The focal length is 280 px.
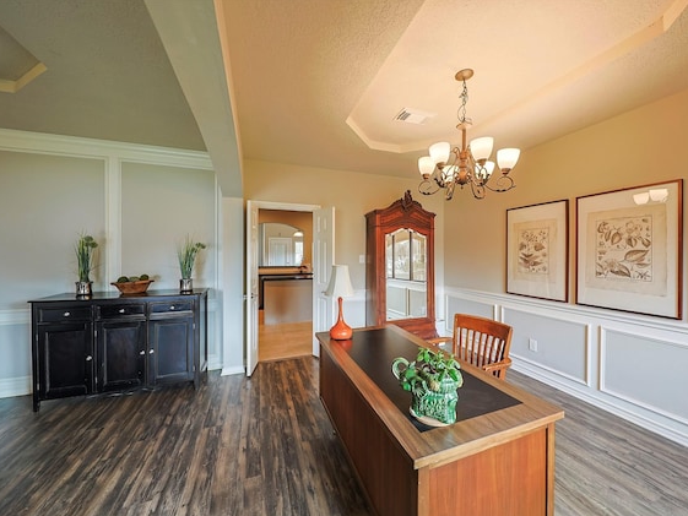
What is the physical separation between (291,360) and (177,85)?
3132mm

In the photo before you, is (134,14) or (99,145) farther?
(99,145)

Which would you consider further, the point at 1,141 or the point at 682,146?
the point at 1,141

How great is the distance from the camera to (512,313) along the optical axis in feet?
10.8

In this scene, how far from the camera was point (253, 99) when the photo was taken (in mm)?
2191

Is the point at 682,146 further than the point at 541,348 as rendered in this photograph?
No

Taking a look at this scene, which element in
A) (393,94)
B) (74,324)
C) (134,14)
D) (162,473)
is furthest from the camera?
(74,324)

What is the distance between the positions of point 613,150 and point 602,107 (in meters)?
0.42

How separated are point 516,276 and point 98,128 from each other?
4654 millimetres

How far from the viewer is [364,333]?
229 centimetres

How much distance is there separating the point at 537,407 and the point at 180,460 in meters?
2.22

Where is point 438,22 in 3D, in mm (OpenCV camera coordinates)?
(522, -1284, 1497)

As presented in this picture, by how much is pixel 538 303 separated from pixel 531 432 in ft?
7.80

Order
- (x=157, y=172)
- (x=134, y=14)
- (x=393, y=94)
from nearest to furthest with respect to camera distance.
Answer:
(x=134, y=14) < (x=393, y=94) < (x=157, y=172)

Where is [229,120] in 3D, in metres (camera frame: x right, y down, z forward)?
(-0.64, -0.79, 1.64)

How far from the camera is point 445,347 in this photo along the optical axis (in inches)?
164

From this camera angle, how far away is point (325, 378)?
224 cm

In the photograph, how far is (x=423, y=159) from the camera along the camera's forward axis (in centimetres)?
205

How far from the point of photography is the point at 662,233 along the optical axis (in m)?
2.05

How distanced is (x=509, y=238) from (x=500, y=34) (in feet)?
7.66

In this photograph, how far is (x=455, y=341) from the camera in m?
2.21

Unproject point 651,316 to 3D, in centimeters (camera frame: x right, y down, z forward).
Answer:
(250, 48, 211)

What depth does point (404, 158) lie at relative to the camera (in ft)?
11.3
